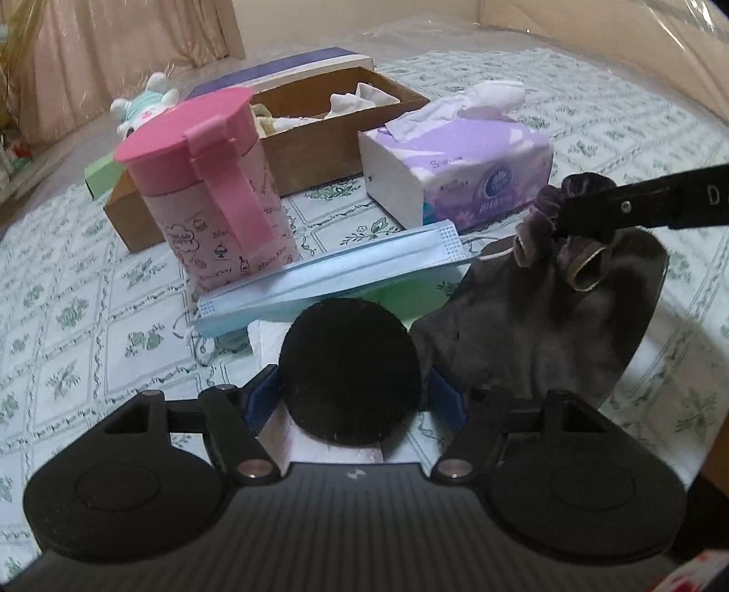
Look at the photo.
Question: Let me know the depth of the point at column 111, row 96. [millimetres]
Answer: Its depth is about 1361mm.

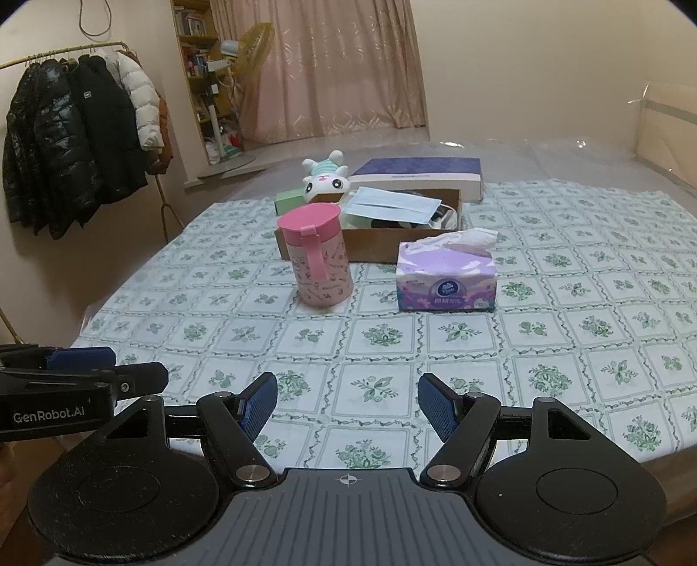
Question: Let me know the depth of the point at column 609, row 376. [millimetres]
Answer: Its depth is about 282mm.

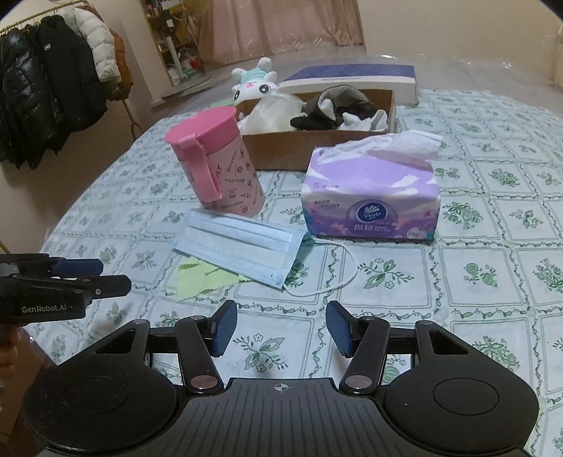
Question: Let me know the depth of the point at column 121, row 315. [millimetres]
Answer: Its depth is about 276mm.

